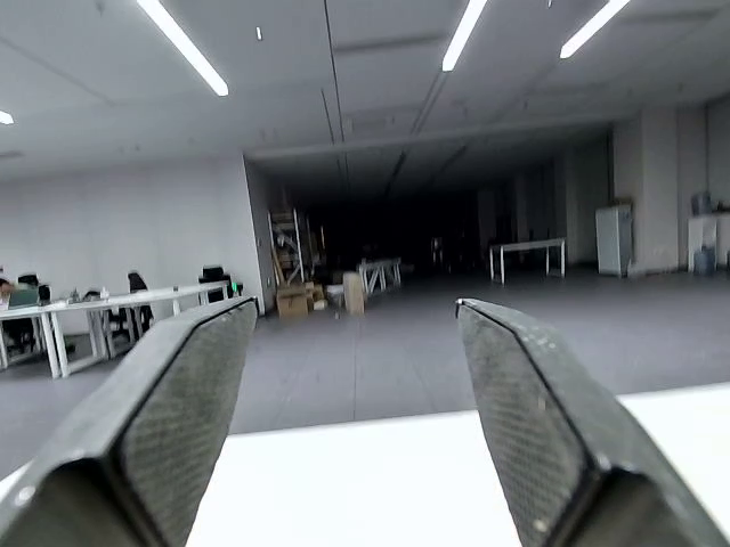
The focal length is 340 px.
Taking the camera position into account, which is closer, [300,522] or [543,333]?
[543,333]

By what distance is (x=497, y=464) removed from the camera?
0.246 feet

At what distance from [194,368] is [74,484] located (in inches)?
1.02

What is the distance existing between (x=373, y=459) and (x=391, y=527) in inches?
3.67

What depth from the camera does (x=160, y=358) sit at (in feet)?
0.20

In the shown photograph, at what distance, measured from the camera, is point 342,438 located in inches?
17.20

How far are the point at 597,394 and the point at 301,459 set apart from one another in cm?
40.8

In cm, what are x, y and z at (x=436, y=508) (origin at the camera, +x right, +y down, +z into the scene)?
(6.3, 19.4, 31.0)

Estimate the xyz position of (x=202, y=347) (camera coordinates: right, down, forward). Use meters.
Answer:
(-0.034, 0.011, 0.072)

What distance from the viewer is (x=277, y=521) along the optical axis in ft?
1.04

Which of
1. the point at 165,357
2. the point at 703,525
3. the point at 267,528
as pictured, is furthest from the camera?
the point at 267,528

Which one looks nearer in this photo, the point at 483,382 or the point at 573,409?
the point at 573,409

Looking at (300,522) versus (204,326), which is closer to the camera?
(204,326)

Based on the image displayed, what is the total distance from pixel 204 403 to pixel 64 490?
0.093 feet

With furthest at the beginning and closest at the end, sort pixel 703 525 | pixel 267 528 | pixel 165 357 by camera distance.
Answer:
pixel 267 528, pixel 165 357, pixel 703 525

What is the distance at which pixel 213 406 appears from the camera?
0.246ft

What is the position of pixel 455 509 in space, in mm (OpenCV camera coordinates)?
(79, 193, 306)

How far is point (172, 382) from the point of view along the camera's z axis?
0.06m

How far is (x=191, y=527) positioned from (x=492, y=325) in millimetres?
72

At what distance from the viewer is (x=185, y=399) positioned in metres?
0.07

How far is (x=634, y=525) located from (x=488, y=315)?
0.143 ft

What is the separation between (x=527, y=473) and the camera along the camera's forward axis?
62 mm

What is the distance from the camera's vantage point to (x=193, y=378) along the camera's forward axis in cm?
6.8
